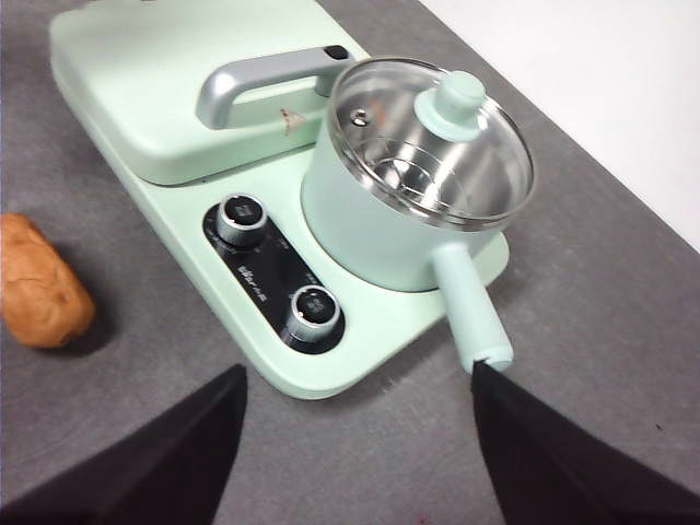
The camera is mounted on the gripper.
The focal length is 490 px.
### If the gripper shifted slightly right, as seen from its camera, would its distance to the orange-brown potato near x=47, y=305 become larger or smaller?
larger

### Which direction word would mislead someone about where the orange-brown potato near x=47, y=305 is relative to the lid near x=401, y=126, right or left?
right

